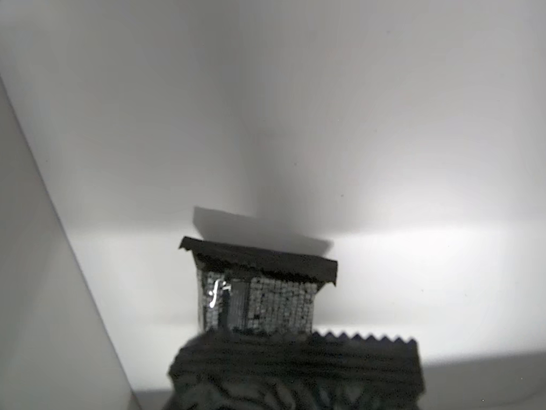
Give me the range from the camera to the black cookie packet @ (294, 379). Answer in a sentence.
Answer:
The depth is 6.5 centimeters.
I'd like to know the distance between point (382, 104) and the black cookie packet @ (294, 379). Answer in a sentence.
Answer:
The distance is about 8.1 centimeters.
4.6 centimeters — is point (387, 14) closer than that to the camera? Reply YES or NO.
Answer:
NO.
Please compare point (158, 238) and point (198, 83) and say which is nearer to the camera. Tell me briefly.
Answer:
Point (198, 83), by the look of it.
Estimate depth: point (118, 301). Answer in a sentence.
Answer:
I'd estimate 14.7 centimeters.
Range to point (382, 104)? Tell me briefly.
Answer:
Roughly 11.1 centimeters.
Would you say point (10, 327) lies more than 21 centimeters from where the camera is? Reply YES or NO.
Answer:
NO.
distance from camera to point (144, 220)? Tell me briefly.
Answer:
Approximately 13.2 centimeters.
